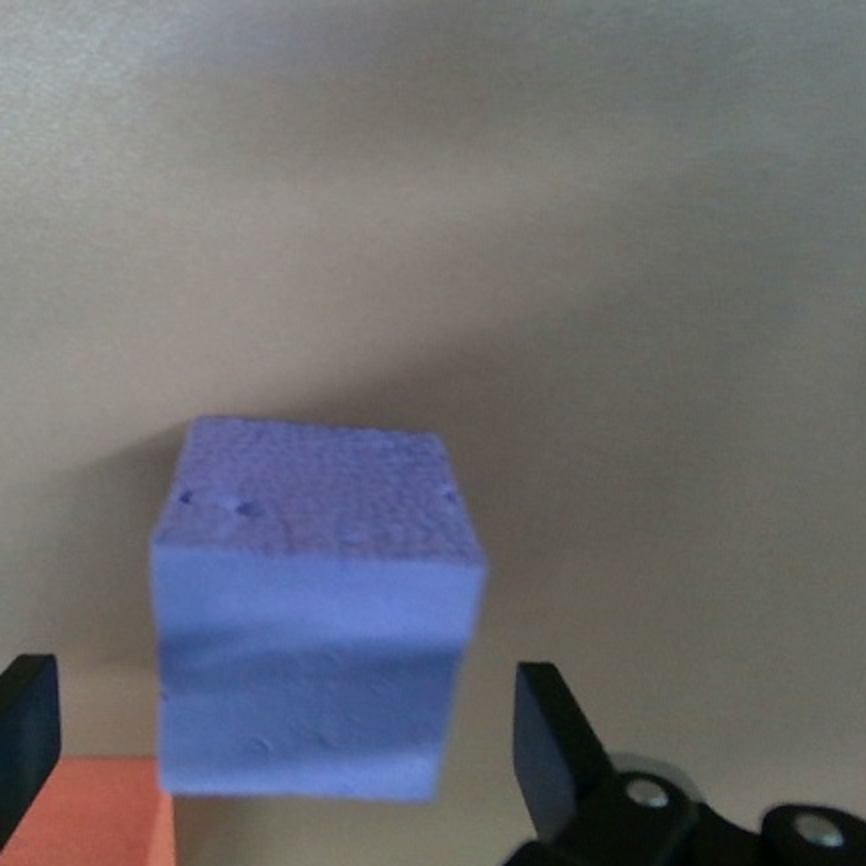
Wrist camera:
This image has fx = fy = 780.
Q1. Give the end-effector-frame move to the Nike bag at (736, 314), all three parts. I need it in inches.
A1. no Nike bag visible

Q2. I'm trying to aim at the purple cube at (317, 609) — tell me the sideways and up/down shift. I need it in inches.
A2. right: 0.3; up: 1.0

